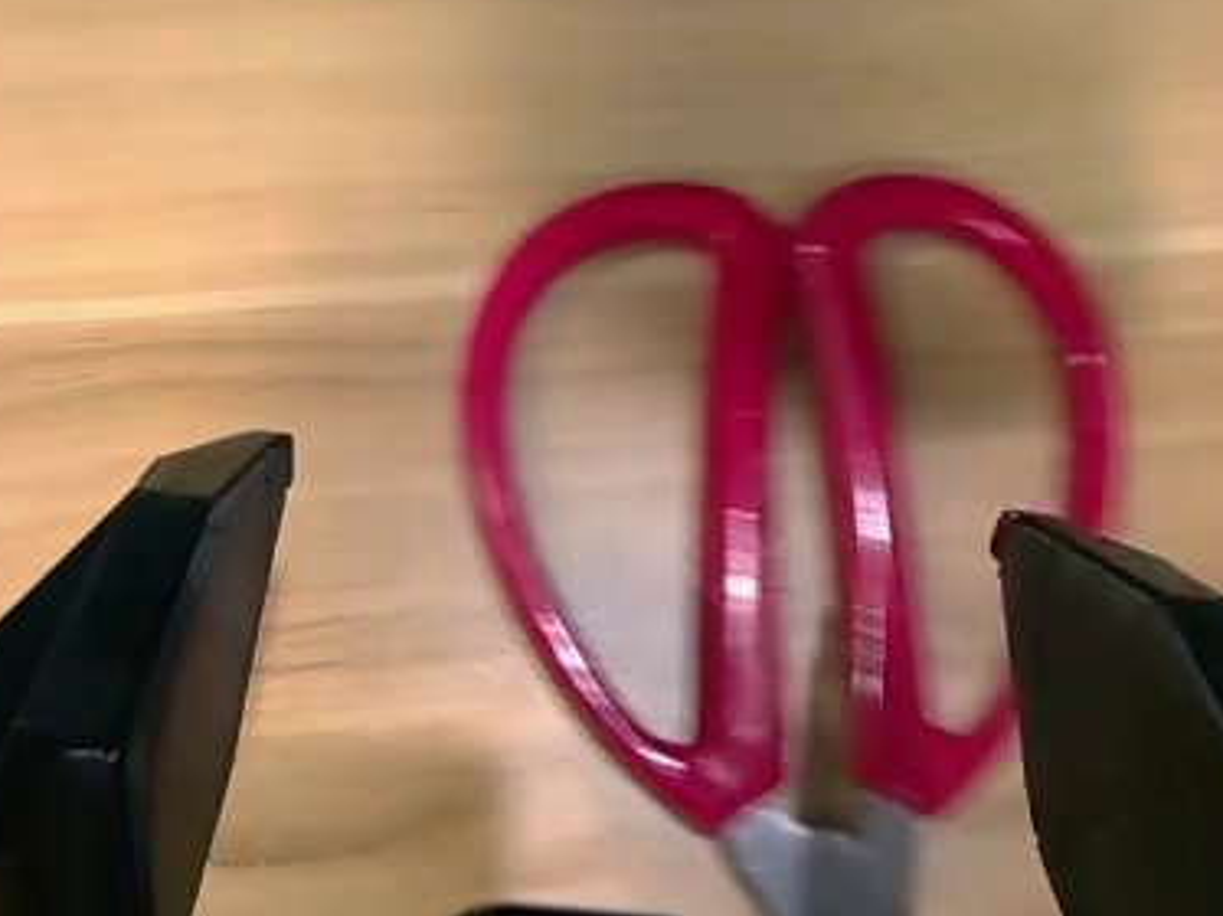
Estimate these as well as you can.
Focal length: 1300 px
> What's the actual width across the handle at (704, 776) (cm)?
3.6 cm
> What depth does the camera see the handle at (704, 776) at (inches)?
6.0 in
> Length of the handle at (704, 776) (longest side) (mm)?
74 mm
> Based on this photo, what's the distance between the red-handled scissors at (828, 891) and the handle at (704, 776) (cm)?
2.0 cm
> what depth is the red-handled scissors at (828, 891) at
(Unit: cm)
15.2 cm
